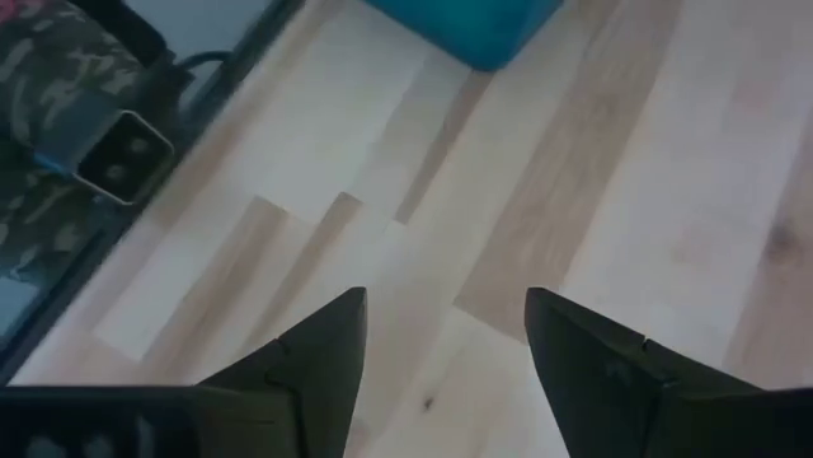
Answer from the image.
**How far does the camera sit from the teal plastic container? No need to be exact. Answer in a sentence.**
It's roughly 24 cm from the lens.

